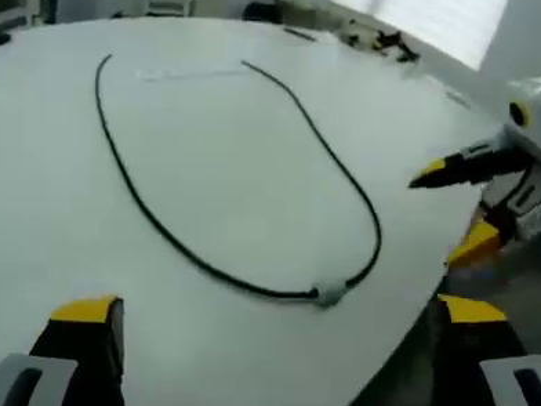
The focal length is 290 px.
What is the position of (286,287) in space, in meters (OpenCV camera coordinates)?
(0.015, 0.080, 0.268)

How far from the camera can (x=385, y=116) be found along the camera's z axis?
26.55 inches

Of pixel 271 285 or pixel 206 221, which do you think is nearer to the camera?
pixel 271 285

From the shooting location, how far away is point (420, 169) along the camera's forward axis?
1.694 ft

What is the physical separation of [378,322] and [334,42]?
56.45 inches

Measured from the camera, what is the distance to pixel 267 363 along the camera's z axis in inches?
8.25

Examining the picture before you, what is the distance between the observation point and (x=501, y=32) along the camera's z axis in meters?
1.355

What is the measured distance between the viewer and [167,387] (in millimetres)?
175

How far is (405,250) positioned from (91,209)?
0.368 m

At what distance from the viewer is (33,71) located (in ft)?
1.372

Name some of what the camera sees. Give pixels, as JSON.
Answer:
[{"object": "small pale cable gland", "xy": [331, 290]}]

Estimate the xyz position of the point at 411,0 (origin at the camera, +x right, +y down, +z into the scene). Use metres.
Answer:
(1.158, -1.605, 1.738)

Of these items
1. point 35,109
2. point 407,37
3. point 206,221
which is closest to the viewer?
point 206,221

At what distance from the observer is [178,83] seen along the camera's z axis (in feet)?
1.680

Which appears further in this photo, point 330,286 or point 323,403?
point 330,286

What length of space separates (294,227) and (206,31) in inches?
33.52

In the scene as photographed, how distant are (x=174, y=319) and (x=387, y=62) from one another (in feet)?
5.095

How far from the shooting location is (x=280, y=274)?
0.278 metres
